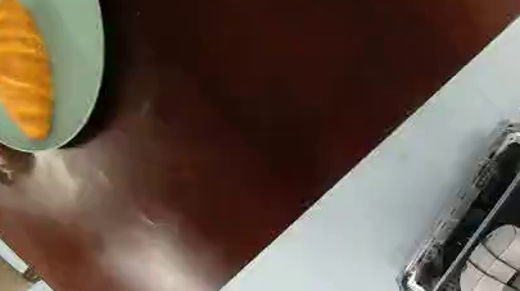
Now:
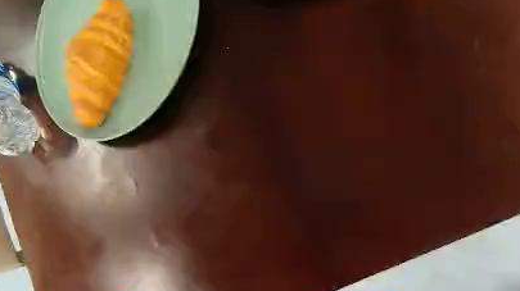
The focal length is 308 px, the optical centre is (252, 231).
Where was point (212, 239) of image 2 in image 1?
[196, 199]
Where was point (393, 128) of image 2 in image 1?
[315, 46]
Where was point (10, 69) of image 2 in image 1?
out of view
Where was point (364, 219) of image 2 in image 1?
[316, 137]
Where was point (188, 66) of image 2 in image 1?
[107, 45]
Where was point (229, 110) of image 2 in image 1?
[164, 77]
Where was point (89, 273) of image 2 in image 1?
[102, 266]
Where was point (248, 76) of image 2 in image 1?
[168, 36]
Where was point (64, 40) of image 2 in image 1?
out of view
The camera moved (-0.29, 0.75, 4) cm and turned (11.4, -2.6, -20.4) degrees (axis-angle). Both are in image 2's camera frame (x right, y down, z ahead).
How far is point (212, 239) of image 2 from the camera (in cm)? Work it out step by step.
In image 1: (196, 199)
Lens distortion: small
With the camera's turn undone = (196, 199) rotated by (-11.4, 2.6, 20.4) degrees = (214, 244)
Disparity in y = 244 − 239 = 5 px, too small to triangulate
Depth by eye ≈ 32.2 cm
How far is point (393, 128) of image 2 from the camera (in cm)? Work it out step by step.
In image 1: (315, 46)
Lens distortion: small
With the camera's turn undone = (315, 46) rotated by (-11.4, 2.6, 20.4) degrees = (370, 151)
Disparity in x = 370 − 393 = -23 px
Pixels from centre = 370 − 252 = 118 px
Depth = (focal length × move right − pixels from centre × move ahead) ÷ disparity = (308 × (-0.29) − 118 × 4) ÷ (-23) = (-89.32 − 472) ÷ (-23) = -561.32 ÷ (-23) = 24.4 cm
